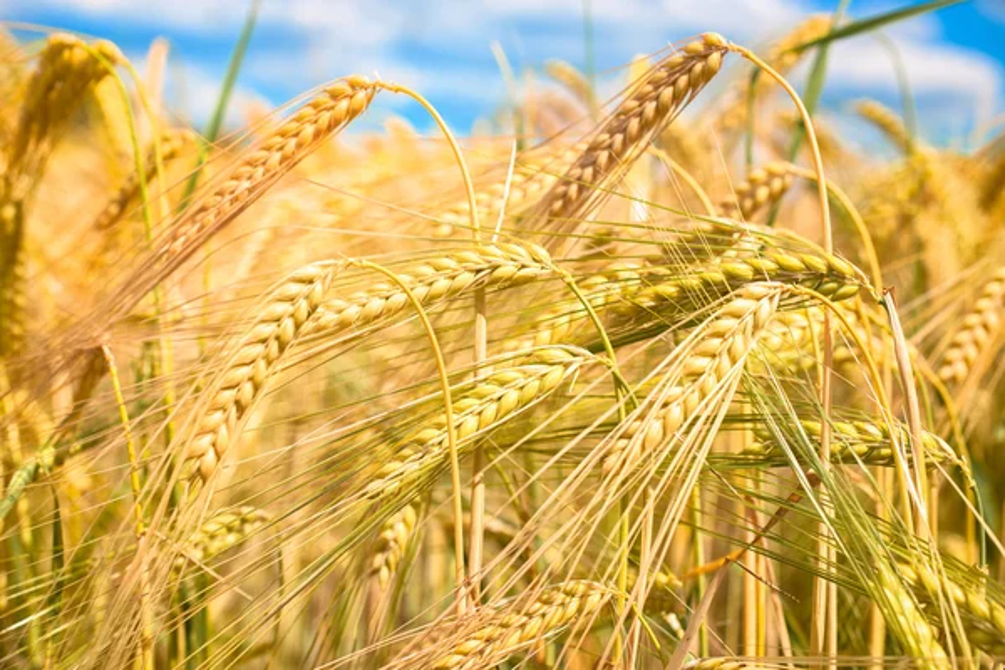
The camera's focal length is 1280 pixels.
Measured across, the ear of wheat at (858, 443) comes to 14 mm.
